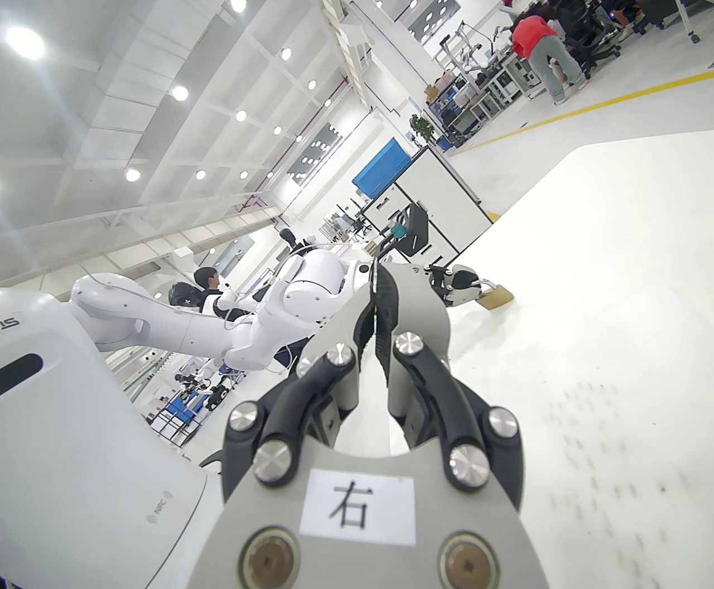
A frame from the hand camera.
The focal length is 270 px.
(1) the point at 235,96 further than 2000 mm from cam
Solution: Yes.
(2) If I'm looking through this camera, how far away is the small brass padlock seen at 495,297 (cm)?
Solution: 39.6
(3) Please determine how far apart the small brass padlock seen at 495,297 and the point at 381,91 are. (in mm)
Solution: 7186
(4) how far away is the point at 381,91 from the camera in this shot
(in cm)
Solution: 605.2
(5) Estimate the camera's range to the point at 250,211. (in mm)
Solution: 6348
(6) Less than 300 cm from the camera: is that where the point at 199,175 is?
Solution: No.
